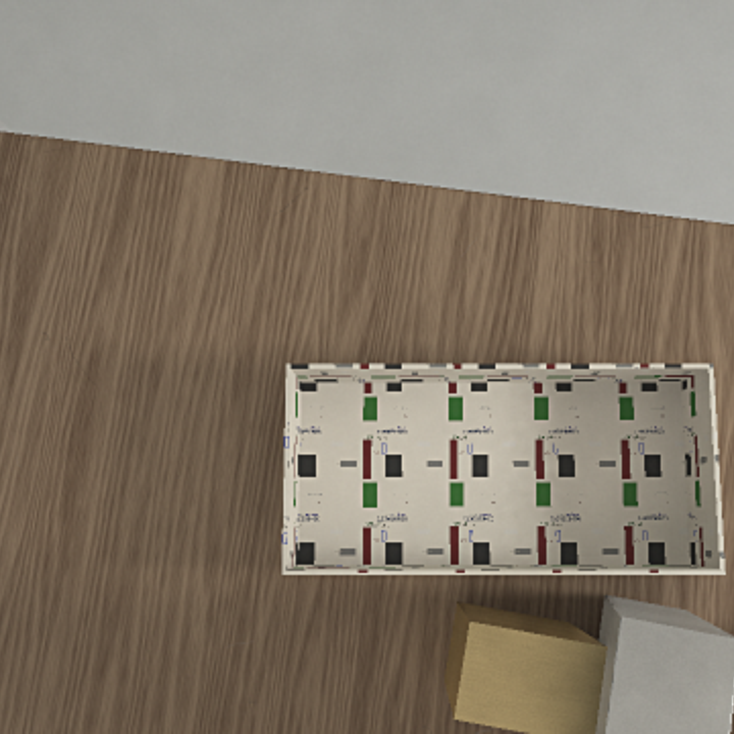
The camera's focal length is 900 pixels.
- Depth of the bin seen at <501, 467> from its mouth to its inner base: 51 mm
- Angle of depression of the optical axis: 80 deg
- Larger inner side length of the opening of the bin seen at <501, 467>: 233 mm
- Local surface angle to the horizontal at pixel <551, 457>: 0 deg
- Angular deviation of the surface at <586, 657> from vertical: 90 deg
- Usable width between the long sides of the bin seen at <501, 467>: 110 mm
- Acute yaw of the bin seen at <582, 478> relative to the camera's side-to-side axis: 0 deg
